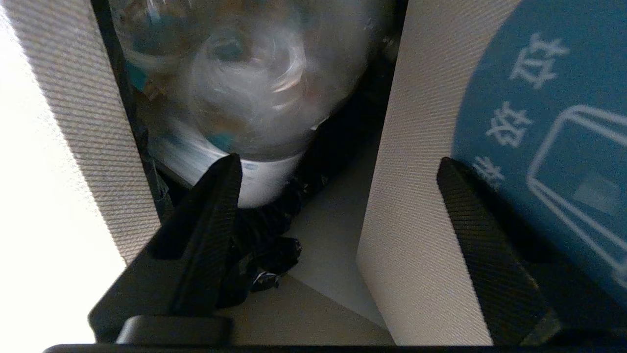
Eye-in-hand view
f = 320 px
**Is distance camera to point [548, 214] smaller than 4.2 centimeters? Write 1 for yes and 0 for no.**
0

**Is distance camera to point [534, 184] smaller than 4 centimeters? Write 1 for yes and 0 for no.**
0

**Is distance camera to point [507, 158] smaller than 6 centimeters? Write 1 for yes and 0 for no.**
0

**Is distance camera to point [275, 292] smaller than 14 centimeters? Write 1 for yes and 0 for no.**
0

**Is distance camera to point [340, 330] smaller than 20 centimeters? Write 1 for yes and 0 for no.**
0

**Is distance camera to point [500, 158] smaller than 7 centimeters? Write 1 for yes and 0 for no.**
0

